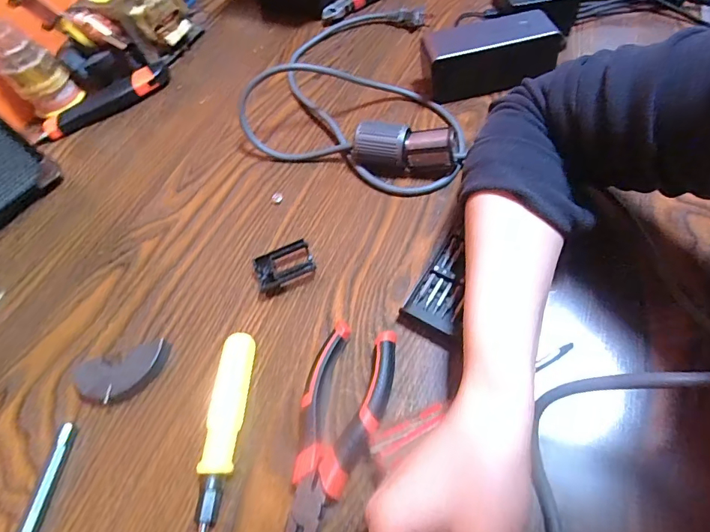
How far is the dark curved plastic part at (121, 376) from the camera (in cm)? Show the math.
Edges: (72, 381), (170, 352)
Actual span ≈ 6.9 cm
Span in the image = √((170 - 72)² + (381 - 352)²) = 102 px
Focal length ≈ 430 px
Distance from the camera = focal length · actual span / span in the image = 430 · 6.9 / 102 = 29.1 cm
